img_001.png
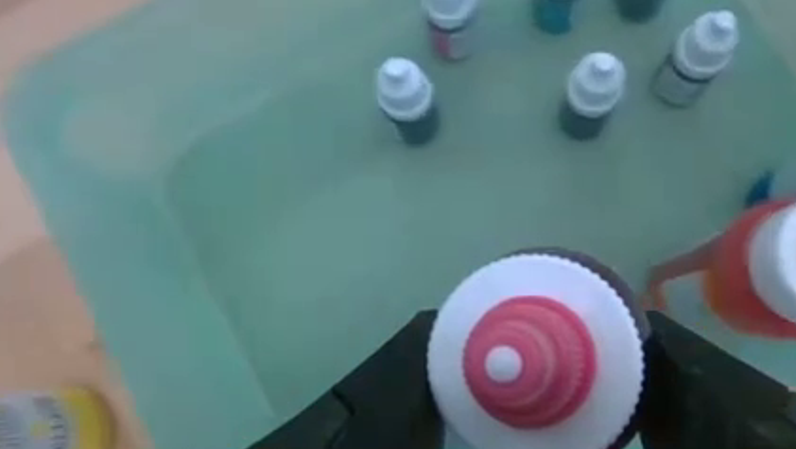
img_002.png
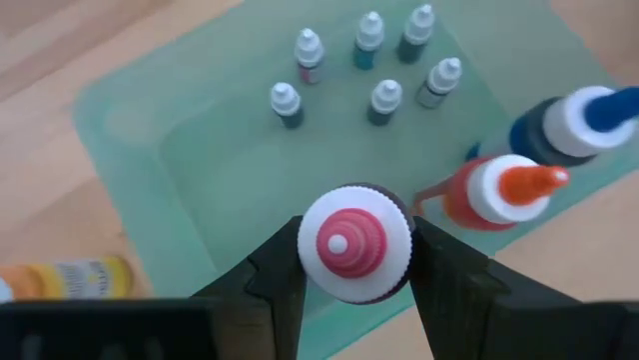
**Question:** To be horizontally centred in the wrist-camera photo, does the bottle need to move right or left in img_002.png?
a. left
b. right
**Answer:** a

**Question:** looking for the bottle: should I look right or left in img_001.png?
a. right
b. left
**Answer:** a

